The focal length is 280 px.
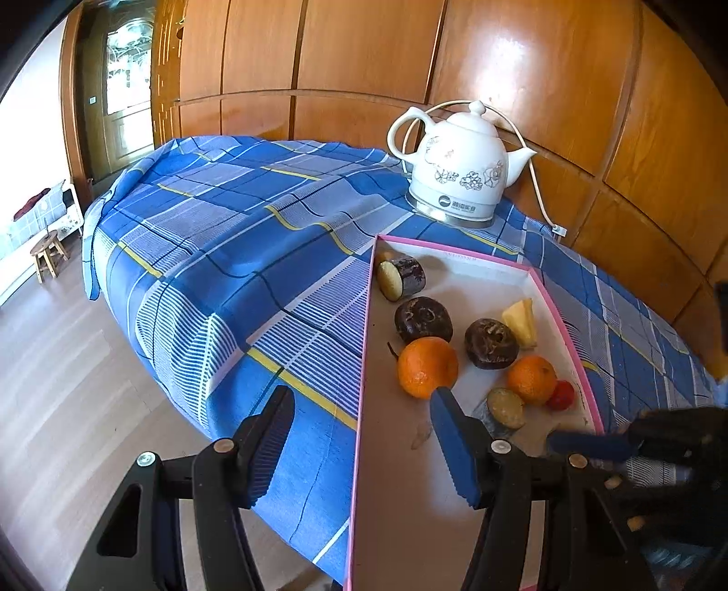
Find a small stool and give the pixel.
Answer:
(48, 252)

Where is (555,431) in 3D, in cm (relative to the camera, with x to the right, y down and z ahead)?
(11.3, 6.7, 12.5)

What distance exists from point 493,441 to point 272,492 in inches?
5.45

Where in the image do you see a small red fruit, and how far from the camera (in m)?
[563, 394], 0.172 m

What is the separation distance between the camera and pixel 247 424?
0.283 feet

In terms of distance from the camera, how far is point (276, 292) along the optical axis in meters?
0.229

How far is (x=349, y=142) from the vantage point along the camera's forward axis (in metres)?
0.611

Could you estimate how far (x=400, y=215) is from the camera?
14.90 inches

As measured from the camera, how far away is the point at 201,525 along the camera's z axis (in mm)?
42

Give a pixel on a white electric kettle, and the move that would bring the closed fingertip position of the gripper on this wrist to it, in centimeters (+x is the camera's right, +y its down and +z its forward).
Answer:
[460, 177], offset (13.8, -22.9, 20.9)

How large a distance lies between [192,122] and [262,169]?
819 mm

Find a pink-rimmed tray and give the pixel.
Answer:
(367, 328)

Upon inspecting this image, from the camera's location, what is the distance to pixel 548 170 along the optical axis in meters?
0.407

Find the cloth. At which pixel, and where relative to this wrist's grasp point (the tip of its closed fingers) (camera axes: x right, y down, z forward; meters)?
(237, 255), offset (-0.130, -0.100, 0.138)

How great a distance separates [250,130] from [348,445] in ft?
3.145

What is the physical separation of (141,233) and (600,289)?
0.743 metres

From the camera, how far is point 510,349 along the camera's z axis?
19.5cm

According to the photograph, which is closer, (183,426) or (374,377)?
(374,377)

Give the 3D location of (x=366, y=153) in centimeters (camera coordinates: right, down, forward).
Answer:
(1.1, -39.2, 58.8)

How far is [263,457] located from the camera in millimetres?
77

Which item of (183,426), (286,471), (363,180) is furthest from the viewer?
(183,426)

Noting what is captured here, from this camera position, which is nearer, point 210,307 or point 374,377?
point 374,377

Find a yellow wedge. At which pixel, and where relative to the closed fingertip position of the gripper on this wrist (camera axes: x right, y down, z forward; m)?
(520, 315), offset (0.141, -0.036, 0.091)
